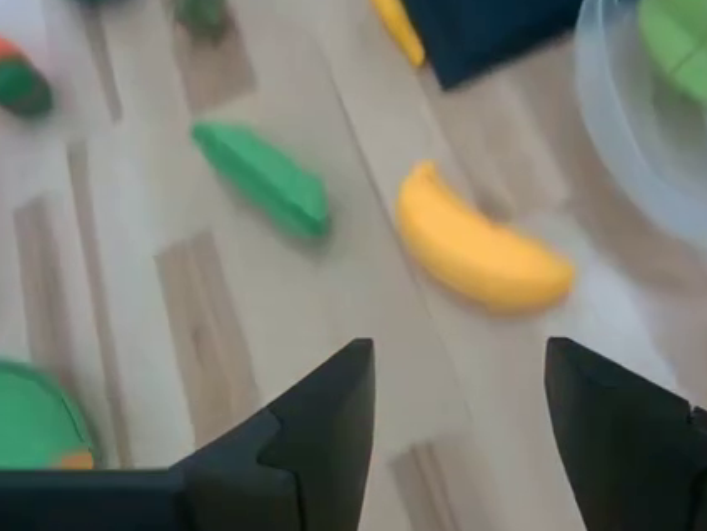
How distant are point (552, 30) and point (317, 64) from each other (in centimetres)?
13.7

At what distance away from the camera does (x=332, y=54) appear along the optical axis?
0.329 metres

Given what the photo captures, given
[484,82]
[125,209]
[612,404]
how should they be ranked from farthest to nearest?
[125,209] > [484,82] > [612,404]

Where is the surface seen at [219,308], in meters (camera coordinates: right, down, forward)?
(-0.071, 0.023, 0.302)

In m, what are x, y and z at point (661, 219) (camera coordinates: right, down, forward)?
(0.123, -0.018, 0.205)

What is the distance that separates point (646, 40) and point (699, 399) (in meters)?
0.163

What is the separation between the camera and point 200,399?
290mm

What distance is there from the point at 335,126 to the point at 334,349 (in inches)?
5.01

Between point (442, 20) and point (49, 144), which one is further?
point (49, 144)

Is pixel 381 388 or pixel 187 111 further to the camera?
pixel 187 111

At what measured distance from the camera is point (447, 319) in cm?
26.2

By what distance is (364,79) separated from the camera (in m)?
0.317

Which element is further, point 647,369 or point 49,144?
point 49,144

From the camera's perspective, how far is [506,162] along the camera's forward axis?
10.85 inches

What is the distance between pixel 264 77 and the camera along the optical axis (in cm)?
33.9

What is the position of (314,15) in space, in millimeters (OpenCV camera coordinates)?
(-24, -155, 342)

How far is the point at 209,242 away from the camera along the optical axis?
1.036 ft

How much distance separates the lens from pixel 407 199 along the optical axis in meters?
0.258

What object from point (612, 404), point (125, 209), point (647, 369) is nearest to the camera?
point (612, 404)

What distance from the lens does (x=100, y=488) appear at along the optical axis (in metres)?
0.037

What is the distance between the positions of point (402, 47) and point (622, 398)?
279 millimetres

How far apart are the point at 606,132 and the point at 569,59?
8.5 centimetres

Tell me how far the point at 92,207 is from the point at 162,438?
15.0 cm
